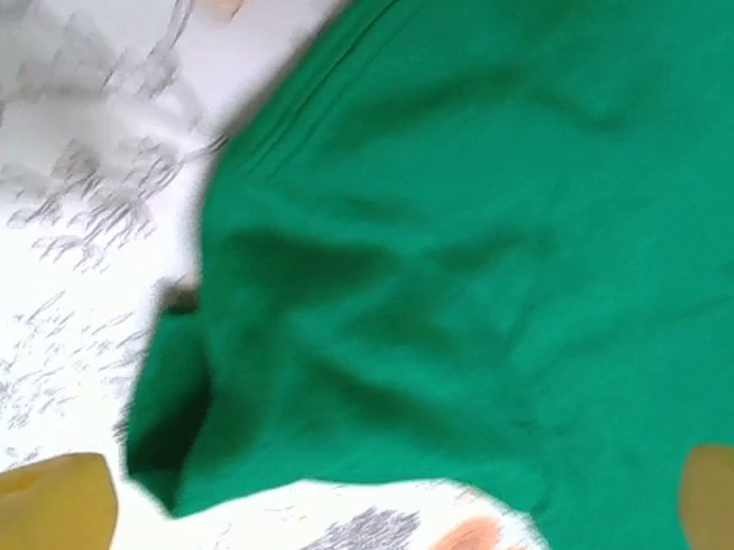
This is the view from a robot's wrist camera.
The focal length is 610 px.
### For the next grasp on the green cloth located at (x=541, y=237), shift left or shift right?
right

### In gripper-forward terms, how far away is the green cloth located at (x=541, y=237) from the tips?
approx. 11.1 cm

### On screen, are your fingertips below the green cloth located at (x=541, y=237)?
yes

